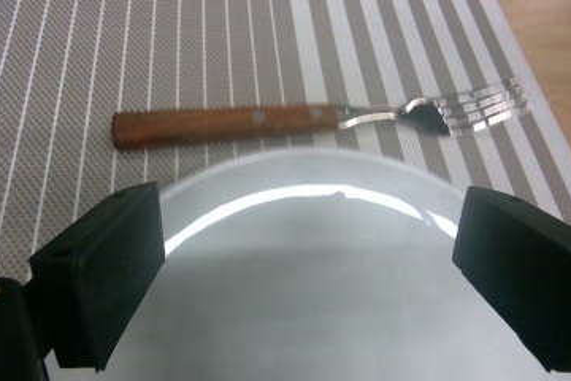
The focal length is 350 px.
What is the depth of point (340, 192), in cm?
14.3
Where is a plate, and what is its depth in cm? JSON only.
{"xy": [311, 289], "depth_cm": 13.3}
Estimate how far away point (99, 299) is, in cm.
6.6
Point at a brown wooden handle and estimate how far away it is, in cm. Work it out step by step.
Position in the image: (178, 127)
Edge pixels: (112, 132), (337, 119)
Size in the image = √((337 − 112)² + (132 − 119)²) = 225 px
Actual size ≈ 10.0 cm
Depth = focal length × actual size ÷ size in the image = 350 × 10.0 ÷ 225 = 15.6 cm
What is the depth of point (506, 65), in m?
0.212
